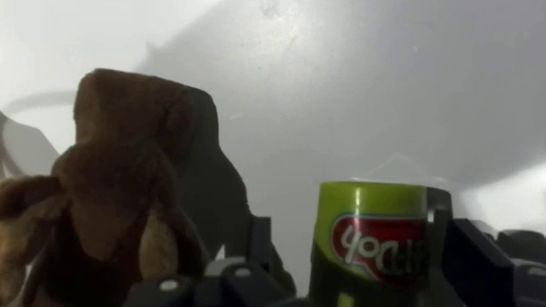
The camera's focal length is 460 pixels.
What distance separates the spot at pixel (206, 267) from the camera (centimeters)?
~17.2cm
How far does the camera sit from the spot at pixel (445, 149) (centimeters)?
~17.6cm
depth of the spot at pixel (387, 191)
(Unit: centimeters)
~14.9cm
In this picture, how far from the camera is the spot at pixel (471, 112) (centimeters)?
~17.1cm
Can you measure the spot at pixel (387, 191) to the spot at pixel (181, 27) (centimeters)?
~12.0cm
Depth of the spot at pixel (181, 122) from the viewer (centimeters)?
~19.3cm
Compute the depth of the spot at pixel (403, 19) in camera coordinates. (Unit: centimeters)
~17.7cm
